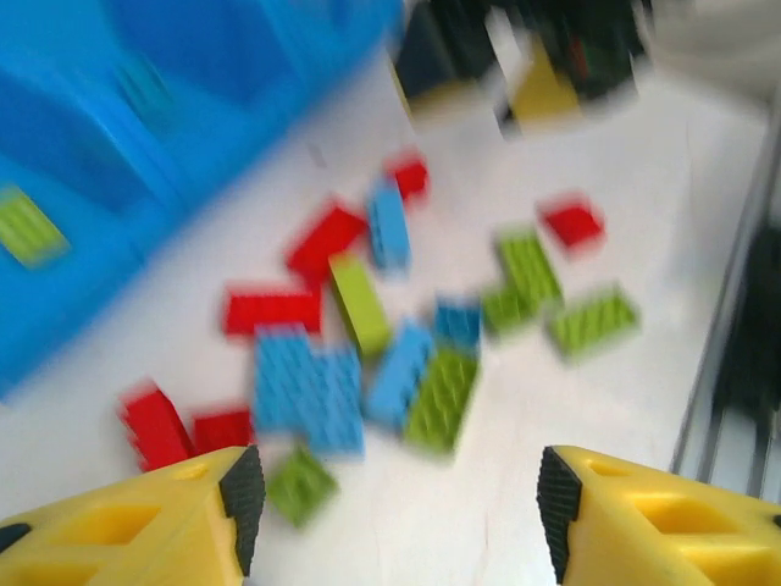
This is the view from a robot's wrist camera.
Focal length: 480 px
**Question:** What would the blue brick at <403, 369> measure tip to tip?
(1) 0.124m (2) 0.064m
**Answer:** (2)

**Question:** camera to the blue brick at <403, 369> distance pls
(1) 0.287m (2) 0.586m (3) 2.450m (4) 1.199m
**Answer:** (1)

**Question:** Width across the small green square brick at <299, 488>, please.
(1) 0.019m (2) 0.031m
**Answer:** (2)

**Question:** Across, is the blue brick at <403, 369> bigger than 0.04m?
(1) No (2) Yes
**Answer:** (1)

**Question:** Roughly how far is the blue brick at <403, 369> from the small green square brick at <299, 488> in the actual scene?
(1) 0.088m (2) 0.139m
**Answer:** (1)

